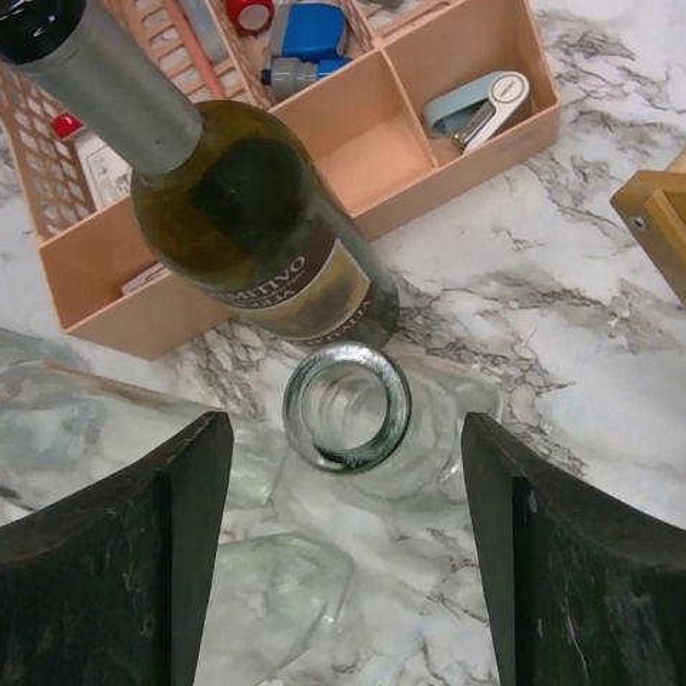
[request] If I exchange the positions of the marble seen at (542, 303) and the bottle seen at (247, 227), which way does the bottle seen at (247, 227) travel in this photo, left or right?
[reply] right
[request] If a torch held at the camera lights two identical objects, which ends up lit more strongly, the bottle seen at (247, 227) or the marble seen at (542, 303)?
[reply] the bottle
[request] Which side of the marble seen at (542, 303), left or right in the camera view, faces away from the bottle seen at (247, 227)?
[reply] right
